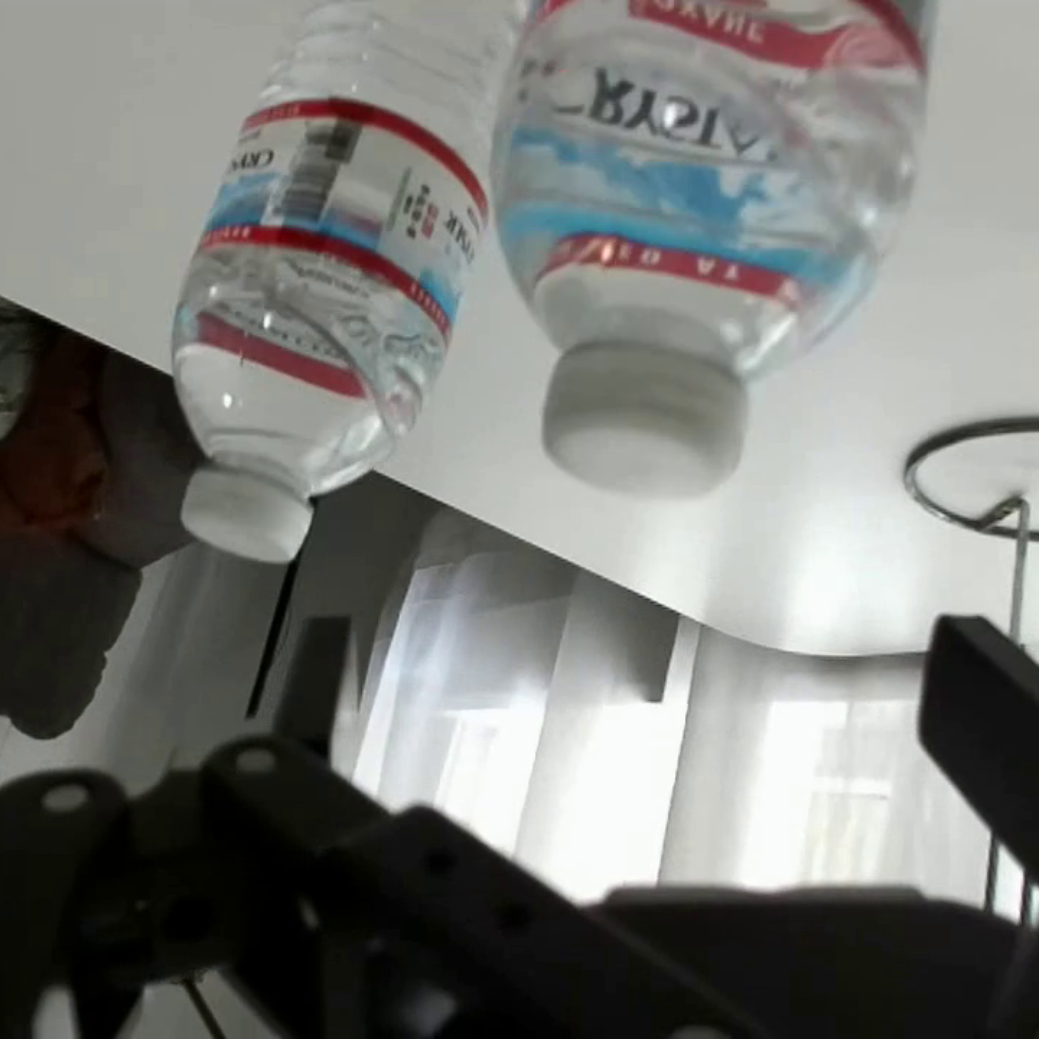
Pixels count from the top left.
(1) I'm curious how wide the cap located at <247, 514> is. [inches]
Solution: 0.7 inches
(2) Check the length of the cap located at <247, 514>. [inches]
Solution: 1.1 inches
